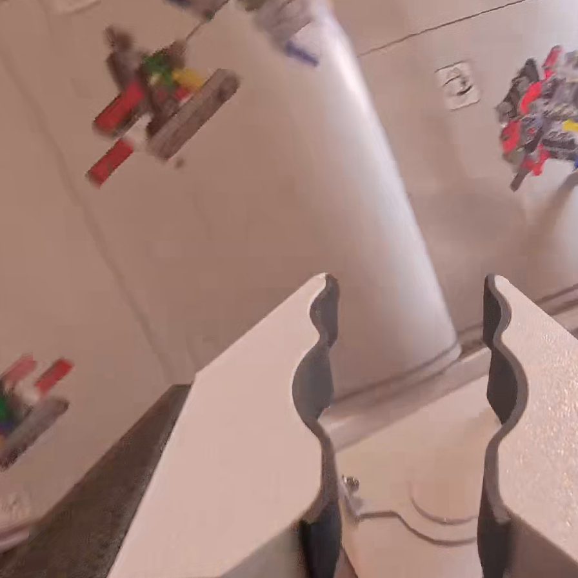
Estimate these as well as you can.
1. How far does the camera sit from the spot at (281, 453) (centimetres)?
Roughly 8.1 cm from the viewpoint.
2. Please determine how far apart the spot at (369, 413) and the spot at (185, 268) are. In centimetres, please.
About 8.7 cm.
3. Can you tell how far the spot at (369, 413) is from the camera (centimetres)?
The camera is 20.1 cm from the spot at (369, 413).
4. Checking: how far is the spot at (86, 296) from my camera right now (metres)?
Around 0.202 m.
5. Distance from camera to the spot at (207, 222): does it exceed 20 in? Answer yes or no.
No
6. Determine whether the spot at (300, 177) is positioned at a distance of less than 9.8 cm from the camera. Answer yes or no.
No
